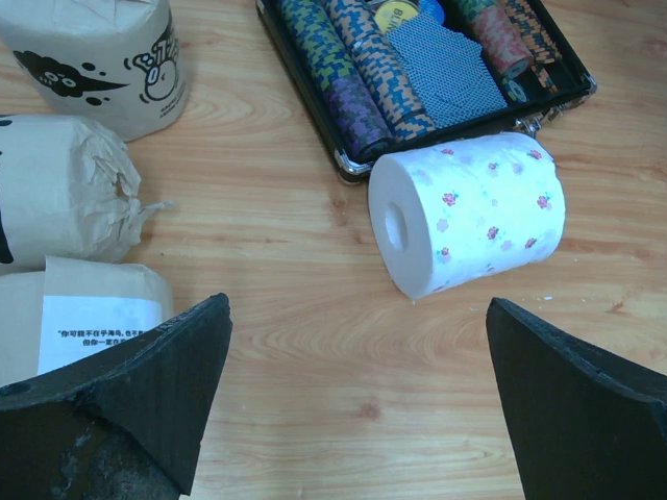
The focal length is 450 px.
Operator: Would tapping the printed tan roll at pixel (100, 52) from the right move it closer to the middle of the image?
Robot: no
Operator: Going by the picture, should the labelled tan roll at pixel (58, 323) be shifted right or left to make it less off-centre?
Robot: right
